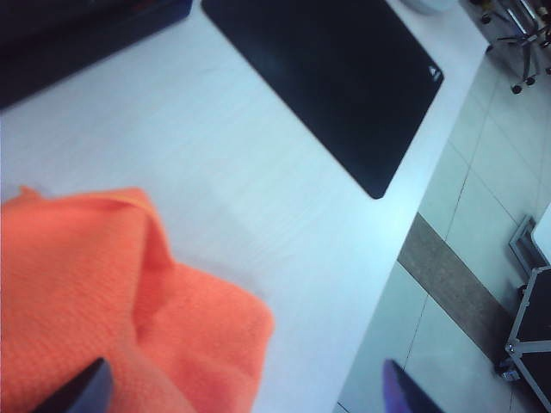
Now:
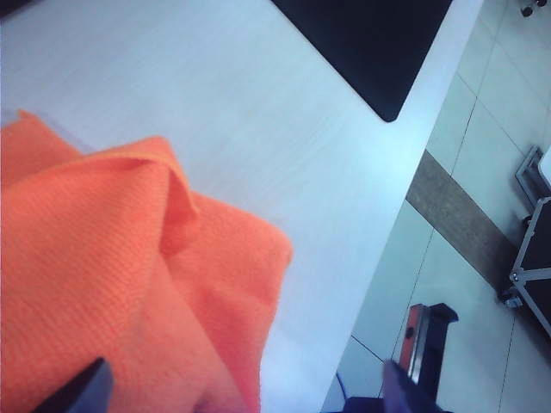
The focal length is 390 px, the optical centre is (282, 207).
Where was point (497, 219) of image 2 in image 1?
[491, 287]
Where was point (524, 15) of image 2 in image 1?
[514, 92]
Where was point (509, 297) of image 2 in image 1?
[505, 369]
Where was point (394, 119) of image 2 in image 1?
[381, 196]
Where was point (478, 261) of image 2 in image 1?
[473, 330]
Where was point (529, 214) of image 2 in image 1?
[524, 283]
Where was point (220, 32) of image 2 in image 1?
[220, 114]
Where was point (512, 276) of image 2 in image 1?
[508, 347]
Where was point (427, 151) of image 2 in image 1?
[420, 215]
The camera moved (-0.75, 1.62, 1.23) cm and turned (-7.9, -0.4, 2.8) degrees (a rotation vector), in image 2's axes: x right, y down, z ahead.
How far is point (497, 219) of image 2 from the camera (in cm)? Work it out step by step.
Same point in image 1: (491, 287)
Lens distortion: small
Corrected for the turn = (491, 287) rotated by (7.9, 0.4, -2.8) degrees = (493, 222)
Parallax in x = 493 − 497 = -4 px, too small to triangulate
Estimated depth ≈ 190.1 cm
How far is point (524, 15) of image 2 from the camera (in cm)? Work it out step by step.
Same point in image 1: (514, 92)
Lens distortion: small
Corrected for the turn = (514, 92) rotated by (7.9, 0.4, -2.8) degrees = (523, 18)
Parallax in y = 18 − 15 = 3 px, too small to triangulate
Estimated depth ≈ 275.9 cm
